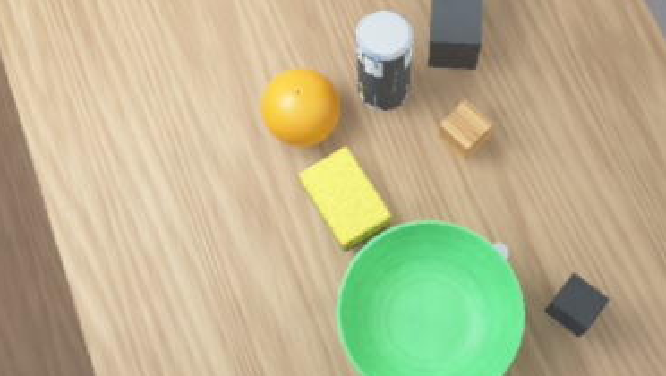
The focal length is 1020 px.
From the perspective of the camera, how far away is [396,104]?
1.046 meters

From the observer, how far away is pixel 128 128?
41.98 inches

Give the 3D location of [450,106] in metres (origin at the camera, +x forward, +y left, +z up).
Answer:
(1.058, -0.122, 0.085)

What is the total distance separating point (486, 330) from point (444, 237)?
96mm

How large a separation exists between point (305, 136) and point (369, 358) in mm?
222

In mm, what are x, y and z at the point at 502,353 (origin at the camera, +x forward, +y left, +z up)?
(944, -156, -152)

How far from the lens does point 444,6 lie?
3.358 ft

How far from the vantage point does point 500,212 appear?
1.021 metres

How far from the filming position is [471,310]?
38.88 inches

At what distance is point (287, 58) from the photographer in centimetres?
108.2

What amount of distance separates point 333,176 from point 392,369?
194 millimetres

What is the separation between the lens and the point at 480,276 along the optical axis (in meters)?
0.982

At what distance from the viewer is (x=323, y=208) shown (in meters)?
0.997
